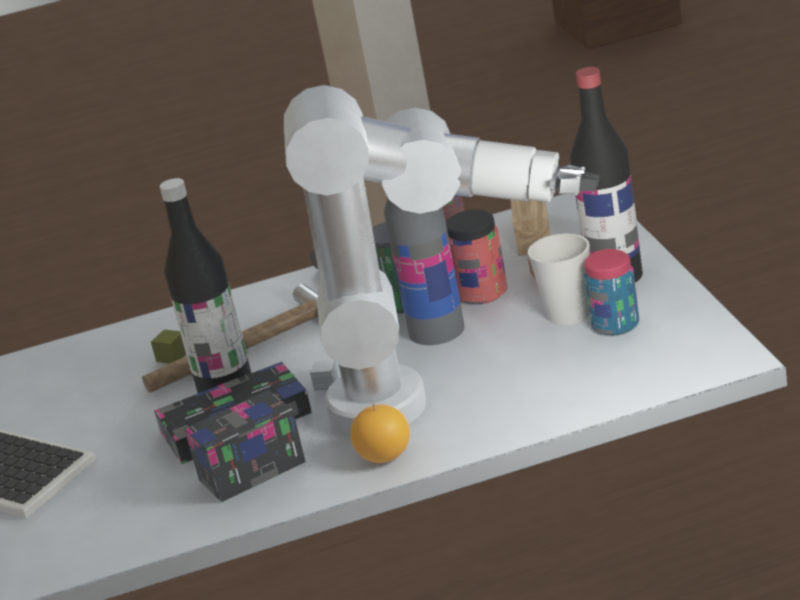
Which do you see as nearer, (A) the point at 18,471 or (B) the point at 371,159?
(B) the point at 371,159

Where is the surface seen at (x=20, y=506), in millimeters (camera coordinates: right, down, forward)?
(-460, 250, 2107)

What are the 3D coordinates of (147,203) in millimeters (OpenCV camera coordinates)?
(-696, -266, 4793)

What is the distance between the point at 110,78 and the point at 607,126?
3.73 m

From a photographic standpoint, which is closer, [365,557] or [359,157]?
[359,157]

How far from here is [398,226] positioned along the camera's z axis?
222.0 centimetres

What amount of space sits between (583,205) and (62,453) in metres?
0.75

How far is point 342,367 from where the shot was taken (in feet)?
6.97

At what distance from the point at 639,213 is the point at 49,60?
261.2 cm

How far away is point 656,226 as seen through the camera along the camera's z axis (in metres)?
4.14

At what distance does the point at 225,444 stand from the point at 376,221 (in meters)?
1.93

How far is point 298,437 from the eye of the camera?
2088mm

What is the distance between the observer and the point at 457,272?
235.4 cm

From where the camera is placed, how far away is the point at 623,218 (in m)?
2.30

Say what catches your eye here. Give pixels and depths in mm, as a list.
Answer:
- jar [477,256]: 2330 mm
- bottle [201,297]: 2189 mm

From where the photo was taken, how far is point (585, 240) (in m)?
2.26

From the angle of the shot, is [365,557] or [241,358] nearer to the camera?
[241,358]

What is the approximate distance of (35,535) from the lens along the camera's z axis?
2.07 m
